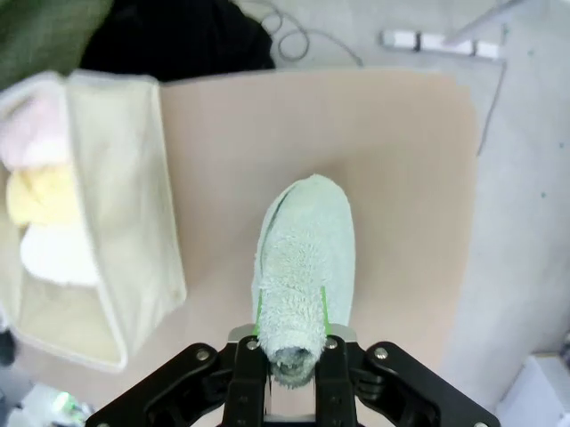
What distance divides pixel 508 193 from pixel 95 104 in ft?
4.62

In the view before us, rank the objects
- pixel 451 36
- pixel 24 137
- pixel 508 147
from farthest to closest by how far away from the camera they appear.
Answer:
pixel 508 147 → pixel 451 36 → pixel 24 137

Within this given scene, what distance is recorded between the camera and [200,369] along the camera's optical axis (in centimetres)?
9.5

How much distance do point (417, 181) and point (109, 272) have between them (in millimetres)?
299

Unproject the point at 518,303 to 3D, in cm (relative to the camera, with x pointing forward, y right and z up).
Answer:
(126.2, 114.5, -40.2)

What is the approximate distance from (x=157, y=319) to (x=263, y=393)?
0.915 ft

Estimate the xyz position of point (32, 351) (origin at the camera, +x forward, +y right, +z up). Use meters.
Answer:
(0.529, -0.575, -0.295)

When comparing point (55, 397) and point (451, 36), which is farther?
point (451, 36)

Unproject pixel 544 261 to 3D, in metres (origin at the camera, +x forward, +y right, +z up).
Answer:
(1.179, 1.232, -0.190)

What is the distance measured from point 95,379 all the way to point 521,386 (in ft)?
6.62

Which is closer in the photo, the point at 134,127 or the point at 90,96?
the point at 90,96

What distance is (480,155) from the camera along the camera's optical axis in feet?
3.60

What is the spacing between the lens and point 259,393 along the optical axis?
0.08 metres

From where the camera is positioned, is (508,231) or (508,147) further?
(508,231)

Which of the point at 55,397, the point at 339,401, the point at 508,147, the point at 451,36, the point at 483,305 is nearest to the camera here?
the point at 339,401

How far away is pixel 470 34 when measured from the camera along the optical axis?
752mm

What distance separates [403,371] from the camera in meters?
0.09

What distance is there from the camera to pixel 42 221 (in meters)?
0.31

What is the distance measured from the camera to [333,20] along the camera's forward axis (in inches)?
40.70

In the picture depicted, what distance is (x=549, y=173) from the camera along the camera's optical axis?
1.06 m

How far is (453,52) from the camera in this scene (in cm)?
99.2

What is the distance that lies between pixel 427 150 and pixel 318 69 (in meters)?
0.13
